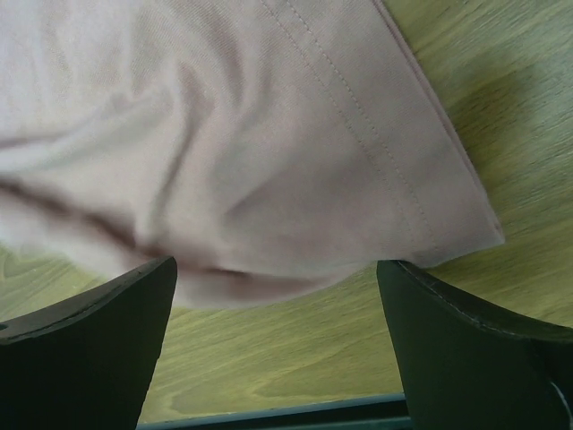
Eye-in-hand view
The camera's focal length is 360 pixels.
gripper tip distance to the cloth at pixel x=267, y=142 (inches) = 2.0
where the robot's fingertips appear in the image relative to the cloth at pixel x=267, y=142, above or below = below
